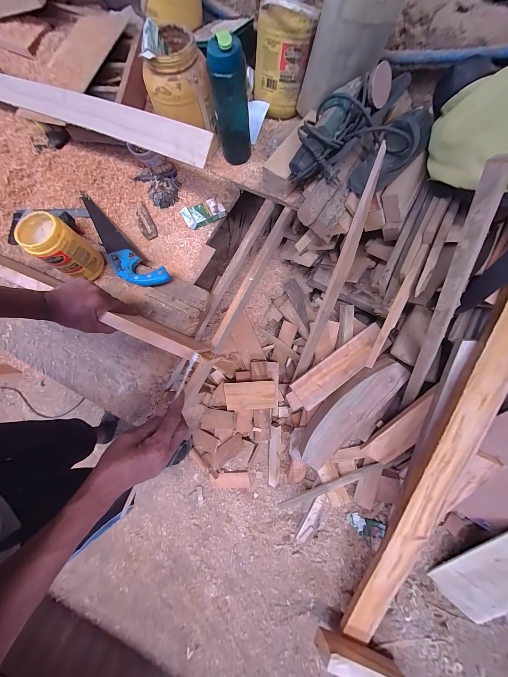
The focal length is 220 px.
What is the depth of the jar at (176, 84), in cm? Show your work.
Edges: (182, 27), (207, 159)
True size ≈ 35.1 cm
Apparent size = √((207 - 182)² + (159 - 27)²) = 134 px
Distance from the camera = focal length × true size / apparent size = 220 × 35.1 / 134 = 57.6 cm
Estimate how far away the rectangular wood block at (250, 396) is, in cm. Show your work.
Edges: (224, 397), (276, 394)
True size ≈ 22.0 cm
Apparent size = √((276 - 224)² + (397 - 394)²) = 52 px
Distance from the camera = focal length × true size / apparent size = 220 × 22.0 / 52 = 93.1 cm
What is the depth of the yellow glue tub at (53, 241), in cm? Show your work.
Edges: (18, 222), (103, 271)
True size ≈ 23.2 cm
Apparent size = √((103 - 18)² + (271 - 222)²) = 98 px
Distance from the camera = focal length × true size / apparent size = 220 × 23.2 / 98 = 52.1 cm
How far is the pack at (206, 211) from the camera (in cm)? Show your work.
Edges: (184, 220), (223, 205)
True size ≈ 12.1 cm
Apparent size = √((223 - 184)² + (220 - 205)²) = 42 px
Distance from the camera = focal length × true size / apparent size = 220 × 12.1 / 42 = 63.4 cm
